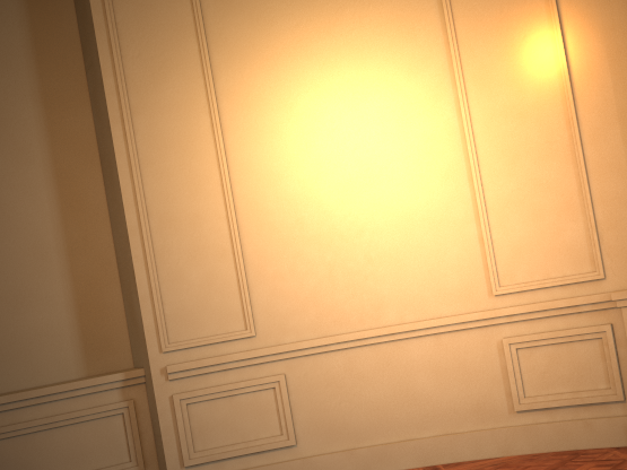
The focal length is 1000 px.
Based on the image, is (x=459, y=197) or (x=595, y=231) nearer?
(x=595, y=231)

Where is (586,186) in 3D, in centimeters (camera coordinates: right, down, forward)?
(157, -28, 562)

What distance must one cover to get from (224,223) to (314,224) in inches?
22.1

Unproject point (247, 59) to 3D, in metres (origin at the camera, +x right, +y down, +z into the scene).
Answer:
(-0.40, -1.10, 6.42)

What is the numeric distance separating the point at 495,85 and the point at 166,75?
80.7 inches

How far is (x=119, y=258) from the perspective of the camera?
6.72 m

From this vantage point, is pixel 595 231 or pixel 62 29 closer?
pixel 595 231

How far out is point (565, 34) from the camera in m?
5.66

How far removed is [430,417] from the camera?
6.14m

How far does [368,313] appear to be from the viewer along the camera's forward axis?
20.5 feet

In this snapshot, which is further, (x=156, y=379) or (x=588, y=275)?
(x=156, y=379)

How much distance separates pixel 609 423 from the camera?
5602mm

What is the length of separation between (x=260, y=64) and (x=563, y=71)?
1916 mm

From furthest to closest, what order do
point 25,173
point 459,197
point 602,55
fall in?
point 25,173
point 459,197
point 602,55

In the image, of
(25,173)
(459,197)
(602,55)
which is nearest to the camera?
(602,55)

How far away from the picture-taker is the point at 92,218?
6.79 meters

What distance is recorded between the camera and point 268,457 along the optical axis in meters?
6.29

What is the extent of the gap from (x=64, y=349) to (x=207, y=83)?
1.93m

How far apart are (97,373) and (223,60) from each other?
2.17 metres

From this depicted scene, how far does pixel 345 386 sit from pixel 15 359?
2.06m

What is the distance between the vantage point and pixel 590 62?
5574mm

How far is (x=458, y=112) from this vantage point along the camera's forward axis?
6051 mm

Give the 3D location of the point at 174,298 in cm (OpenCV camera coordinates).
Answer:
(-84, 39, 633)
